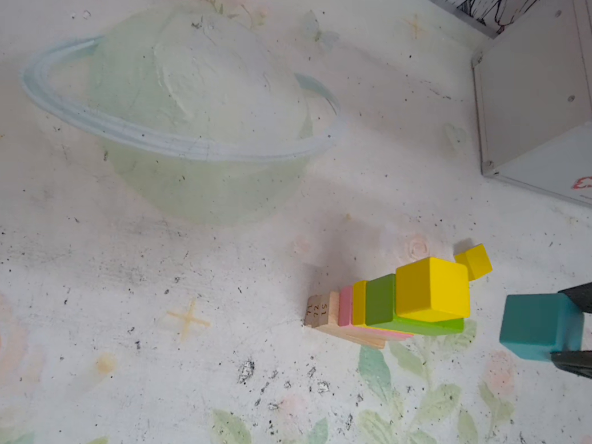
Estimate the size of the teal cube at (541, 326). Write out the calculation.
Physical size ≈ 3.6 cm
Edge pixels: (539, 360), (544, 294)
Apparent size = sqrt((544 - 539)^2 + (360 - 294)^2) = 66 px
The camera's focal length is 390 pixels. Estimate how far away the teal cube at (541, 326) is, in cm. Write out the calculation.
Depth = focal length * physical size / apparent size = 390 * 3.6 / 66 = 21.3 cm
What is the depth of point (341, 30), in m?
0.42
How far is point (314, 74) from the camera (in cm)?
39.1
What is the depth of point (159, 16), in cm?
33.5
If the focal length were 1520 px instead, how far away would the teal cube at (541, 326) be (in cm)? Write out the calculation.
Depth = focal length * physical size / apparent size = 1520 * 3.6 / 66 = 82.9 cm
